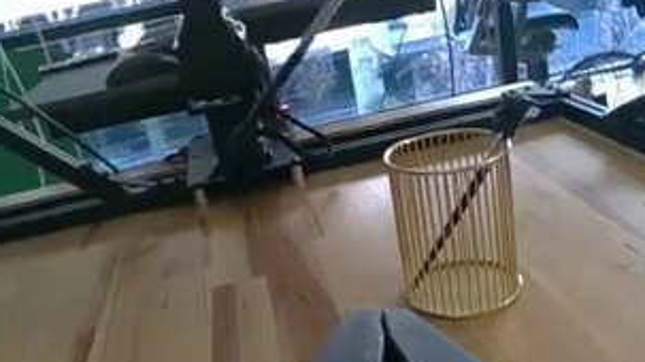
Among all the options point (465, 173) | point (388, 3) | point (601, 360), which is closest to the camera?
point (601, 360)

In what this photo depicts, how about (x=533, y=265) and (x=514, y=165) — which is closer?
(x=533, y=265)

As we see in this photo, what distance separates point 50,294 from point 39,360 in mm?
112

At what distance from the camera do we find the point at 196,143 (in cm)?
81.3

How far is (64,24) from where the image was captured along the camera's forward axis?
3037mm

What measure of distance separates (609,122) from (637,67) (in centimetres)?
317.2

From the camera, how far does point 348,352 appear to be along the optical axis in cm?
8.6

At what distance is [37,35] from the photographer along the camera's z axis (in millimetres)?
3040

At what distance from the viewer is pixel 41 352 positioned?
48.8 centimetres

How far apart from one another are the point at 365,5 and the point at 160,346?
0.847m

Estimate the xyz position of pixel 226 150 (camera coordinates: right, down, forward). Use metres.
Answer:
(-0.102, -0.032, 0.745)

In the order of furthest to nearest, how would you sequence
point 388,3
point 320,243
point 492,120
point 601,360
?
point 388,3, point 492,120, point 320,243, point 601,360

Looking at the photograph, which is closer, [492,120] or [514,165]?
[514,165]

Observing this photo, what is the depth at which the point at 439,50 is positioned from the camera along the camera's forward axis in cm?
329.6

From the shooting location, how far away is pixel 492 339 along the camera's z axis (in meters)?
0.410

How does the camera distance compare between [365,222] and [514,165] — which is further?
[514,165]

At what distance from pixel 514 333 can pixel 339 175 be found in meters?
0.353

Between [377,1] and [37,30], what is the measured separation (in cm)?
230.0

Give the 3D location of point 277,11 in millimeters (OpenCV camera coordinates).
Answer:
(-74, -279, 1171)

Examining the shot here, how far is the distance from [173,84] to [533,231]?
384 mm

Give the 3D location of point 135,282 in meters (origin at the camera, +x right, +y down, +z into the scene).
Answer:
(-0.156, 0.085, 0.575)

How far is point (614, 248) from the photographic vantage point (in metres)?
0.484

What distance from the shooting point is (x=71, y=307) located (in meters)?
0.548
